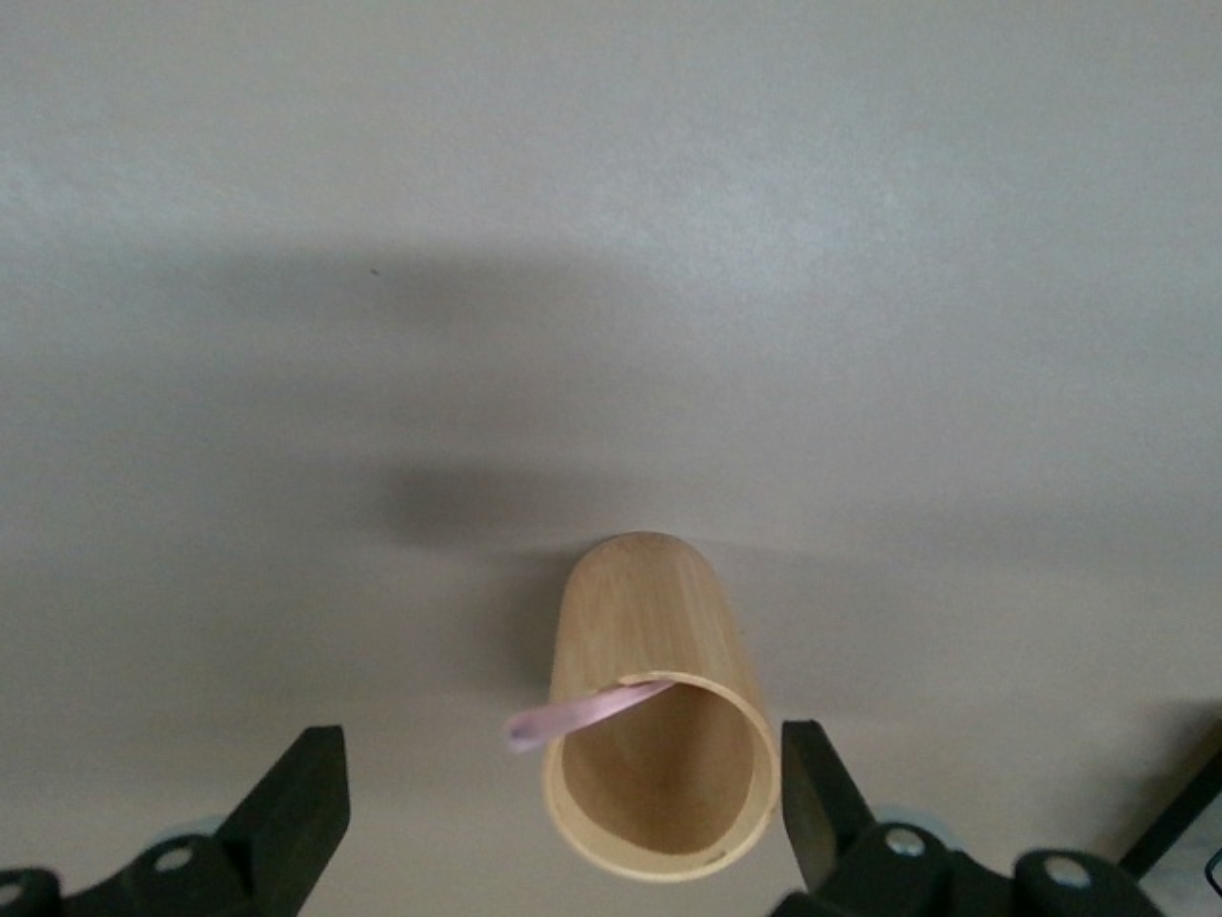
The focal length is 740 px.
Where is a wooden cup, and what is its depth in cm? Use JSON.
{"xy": [663, 791], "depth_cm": 29.4}
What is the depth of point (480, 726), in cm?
37.2
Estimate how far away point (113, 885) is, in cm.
10.1
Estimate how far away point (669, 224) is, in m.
0.305
